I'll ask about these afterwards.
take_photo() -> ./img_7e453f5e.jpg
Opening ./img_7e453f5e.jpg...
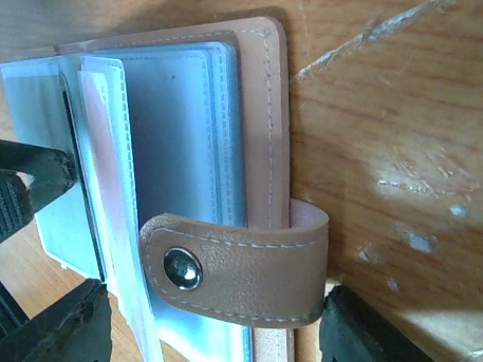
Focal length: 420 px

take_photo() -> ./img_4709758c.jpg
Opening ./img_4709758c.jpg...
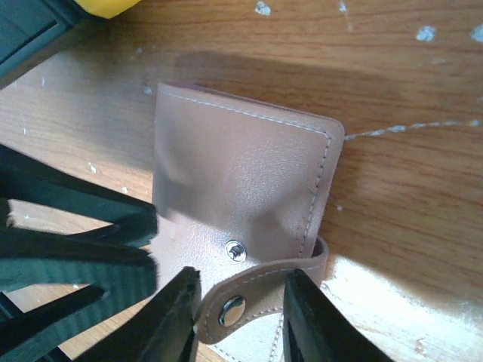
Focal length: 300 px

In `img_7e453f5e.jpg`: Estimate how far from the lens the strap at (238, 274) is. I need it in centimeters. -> 8.4 centimetres
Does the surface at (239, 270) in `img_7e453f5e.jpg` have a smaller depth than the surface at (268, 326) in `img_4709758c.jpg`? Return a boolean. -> true
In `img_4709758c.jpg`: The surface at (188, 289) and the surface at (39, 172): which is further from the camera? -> the surface at (39, 172)
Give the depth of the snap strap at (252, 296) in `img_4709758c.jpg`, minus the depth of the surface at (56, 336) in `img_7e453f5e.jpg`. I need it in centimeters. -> 2.2 centimetres
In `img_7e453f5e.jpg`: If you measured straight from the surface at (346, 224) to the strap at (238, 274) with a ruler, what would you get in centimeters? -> 2.6 centimetres
